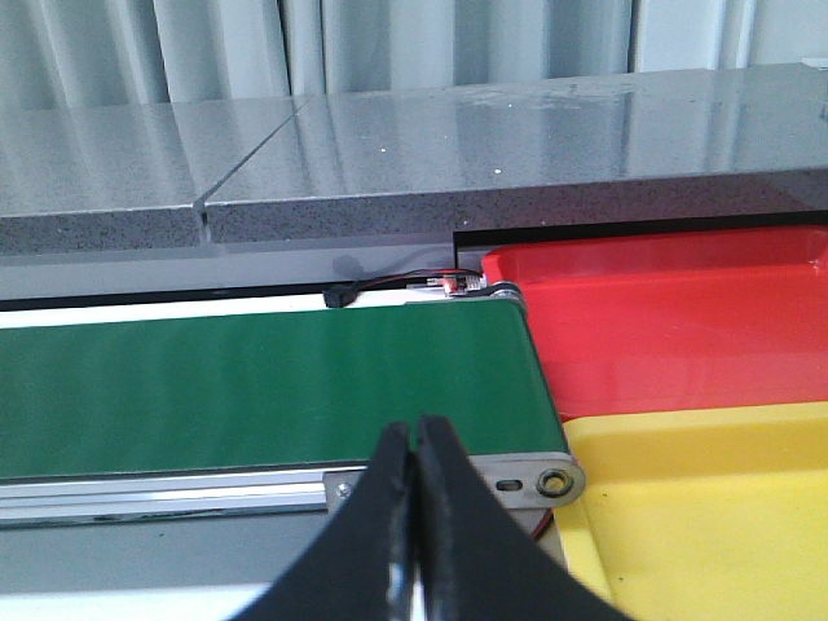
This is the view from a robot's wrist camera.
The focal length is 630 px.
Suppose the photo fades out column by column, beginning on the left. Is the red tray near column 712, row 317 gone before the middle of the picture?
Answer: No.
To centre the red tray near column 712, row 317 in the frame, would a left or right pan of the camera help?
Answer: Right.
Using clock directions with 12 straight ahead, is the yellow tray near column 696, row 523 nearer 9 o'clock or 3 o'clock for someone behind the camera facing the same way?
Answer: 3 o'clock.
From the camera's perspective, if the gripper moves sideways to knock the green conveyor belt near column 277, row 388 aside, is the gripper side closest to the green conveyor belt near column 277, row 388 its left or right?
Answer: Left.
If the photo were rotated a quarter turn counterclockwise, would the yellow tray near column 696, row 523 end up nearer the top or bottom?
Answer: Top.
